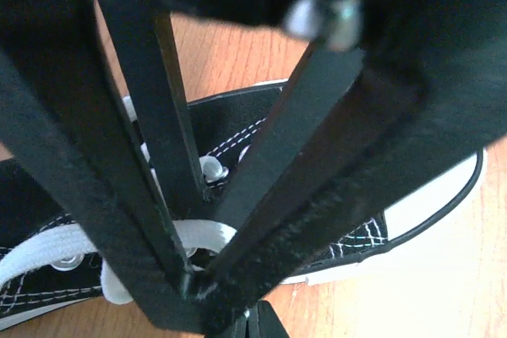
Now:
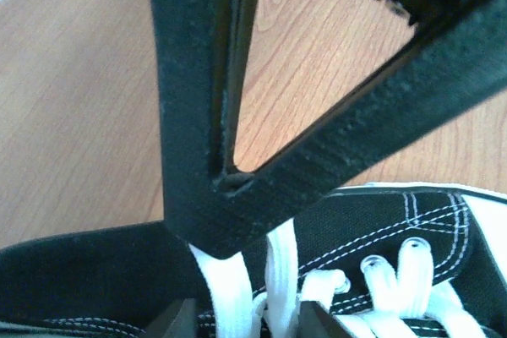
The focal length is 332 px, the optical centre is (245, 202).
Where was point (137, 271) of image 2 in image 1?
[22, 207]
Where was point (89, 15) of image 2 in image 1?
out of view
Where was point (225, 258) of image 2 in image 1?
moved
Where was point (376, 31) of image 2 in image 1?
out of view
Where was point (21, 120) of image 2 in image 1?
out of view
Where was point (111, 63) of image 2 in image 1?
out of view
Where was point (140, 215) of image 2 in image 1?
hidden
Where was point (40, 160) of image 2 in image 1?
out of view
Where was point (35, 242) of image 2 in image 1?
out of view
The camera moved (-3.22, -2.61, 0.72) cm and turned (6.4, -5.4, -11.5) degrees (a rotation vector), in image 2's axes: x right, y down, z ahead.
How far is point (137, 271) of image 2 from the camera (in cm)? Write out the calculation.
Same point in image 1: (22, 207)
Lens distortion: small
Without the rotation = (22, 207) rotated by (-6.4, 5.4, 11.5) degrees = (64, 203)
Disparity in x = 64 - 137 = -73 px
Pixels from centre = 64 - 245 = -181 px
Depth = (focal length * move right - pixels from centre * move ahead) / disparity = (332 * (-3.22) - (-181) * 0.72) / (-73) = (-1069.04 - (-130.32)) / (-73) = -938.72 / (-73) = 12.9 cm
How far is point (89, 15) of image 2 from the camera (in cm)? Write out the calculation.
Same point in image 1: out of view, so can't triangulate
Depth ~ 21.2 cm
